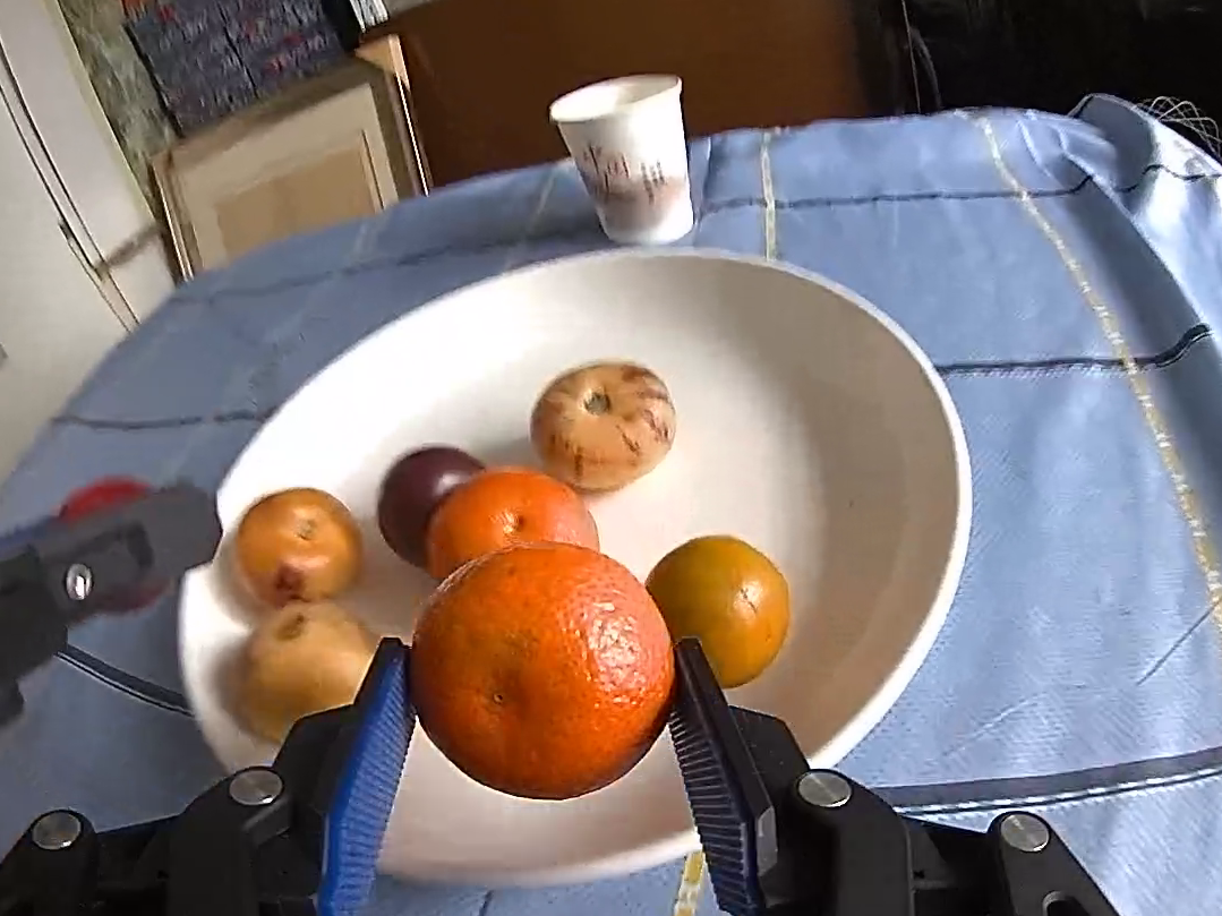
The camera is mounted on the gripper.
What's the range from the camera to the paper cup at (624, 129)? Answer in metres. 0.322 metres.
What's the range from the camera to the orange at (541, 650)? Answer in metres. 0.101 metres.
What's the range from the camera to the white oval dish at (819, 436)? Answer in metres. 0.220 metres.
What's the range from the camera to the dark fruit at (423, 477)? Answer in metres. 0.212 metres.
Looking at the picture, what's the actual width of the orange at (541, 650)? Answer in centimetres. 4.2 centimetres.
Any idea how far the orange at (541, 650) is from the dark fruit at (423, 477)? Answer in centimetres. 11.9 centimetres.
